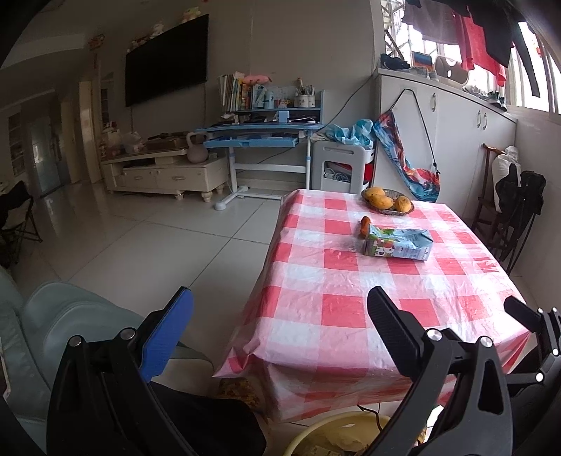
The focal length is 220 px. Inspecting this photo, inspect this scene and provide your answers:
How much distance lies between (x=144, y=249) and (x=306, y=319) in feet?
3.77

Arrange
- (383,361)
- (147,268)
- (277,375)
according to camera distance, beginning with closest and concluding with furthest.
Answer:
(383,361)
(277,375)
(147,268)

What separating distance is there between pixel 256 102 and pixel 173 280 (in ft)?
4.16

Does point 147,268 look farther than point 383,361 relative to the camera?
Yes

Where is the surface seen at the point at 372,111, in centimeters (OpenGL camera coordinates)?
(65.2, 81.2, -124.8)

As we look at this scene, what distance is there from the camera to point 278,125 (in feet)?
3.41

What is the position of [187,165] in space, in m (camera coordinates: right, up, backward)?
(-0.684, 0.465, -1.462)

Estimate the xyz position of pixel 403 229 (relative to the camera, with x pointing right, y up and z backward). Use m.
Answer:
(0.225, -0.004, -0.344)

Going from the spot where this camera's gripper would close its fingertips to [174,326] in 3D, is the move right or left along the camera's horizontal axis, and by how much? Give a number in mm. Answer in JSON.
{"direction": "left", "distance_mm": 48}

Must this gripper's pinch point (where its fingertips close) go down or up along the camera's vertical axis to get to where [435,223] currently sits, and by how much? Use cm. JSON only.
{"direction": "up", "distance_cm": 4.6}

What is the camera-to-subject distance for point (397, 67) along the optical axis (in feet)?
3.36

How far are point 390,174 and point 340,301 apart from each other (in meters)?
1.22

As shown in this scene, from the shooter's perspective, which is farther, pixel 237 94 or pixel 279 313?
pixel 237 94

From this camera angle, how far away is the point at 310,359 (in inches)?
7.34

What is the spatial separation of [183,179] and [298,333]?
1585mm

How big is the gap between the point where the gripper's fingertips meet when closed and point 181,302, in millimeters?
60

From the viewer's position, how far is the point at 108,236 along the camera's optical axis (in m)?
1.18

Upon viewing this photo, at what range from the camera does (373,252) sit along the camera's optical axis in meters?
0.33

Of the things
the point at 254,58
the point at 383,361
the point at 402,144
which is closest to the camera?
the point at 383,361

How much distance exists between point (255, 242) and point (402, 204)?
31.21 inches

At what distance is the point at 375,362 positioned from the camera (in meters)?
0.18

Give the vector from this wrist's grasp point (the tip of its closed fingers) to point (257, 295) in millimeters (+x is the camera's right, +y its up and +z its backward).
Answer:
(-30, -58, -155)

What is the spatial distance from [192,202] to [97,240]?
0.81 m

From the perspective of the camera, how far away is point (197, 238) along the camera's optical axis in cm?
115.9

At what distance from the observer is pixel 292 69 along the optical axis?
125.2 cm

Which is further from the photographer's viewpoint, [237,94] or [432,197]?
[237,94]

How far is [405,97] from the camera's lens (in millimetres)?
958
